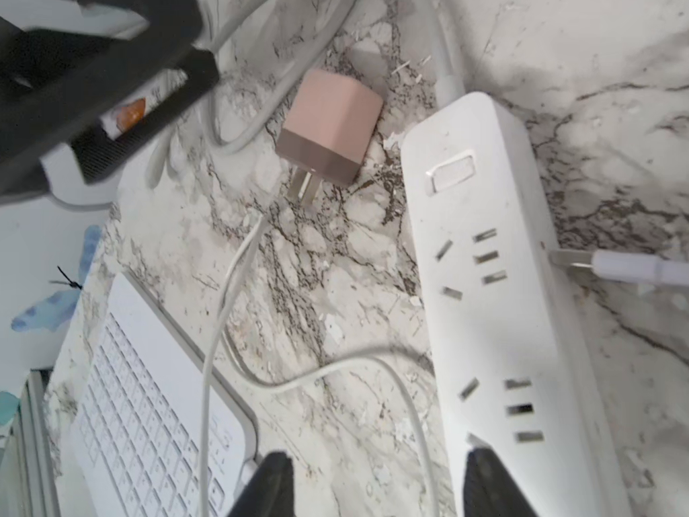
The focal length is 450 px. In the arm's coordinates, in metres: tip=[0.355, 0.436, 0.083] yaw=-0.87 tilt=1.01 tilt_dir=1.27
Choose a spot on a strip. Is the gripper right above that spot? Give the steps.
Strip: pixel (494, 276)
Where the gripper would land: (516, 449)
Offset right in the picture ≈ 0.010 m (measured in the arm's xy plane; from this camera angle, the point appears left of the landing spot)
Offset up in the picture ≈ 0.048 m
Picture right, in the arm's axes = (cos(yaw), sin(yaw)) = (cos(-0.87), sin(-0.87)) = (0.645, -0.764)
Picture up, in the arm's axes = (-sin(yaw), cos(yaw)) = (0.764, 0.645)
Move = offset right × picture right + offset up × picture up = 0.010 × (0.645, -0.764) + 0.048 × (0.764, 0.645) = (0.043, 0.023) m
Target = tip + move = (0.355, 0.436) + (0.043, 0.023) = (0.398, 0.459) m
Distance to move = √(0.043² + 0.023²) = 0.049 m
Lined up (within 0.02 m)? 0.049 ≥ 0.02, so no
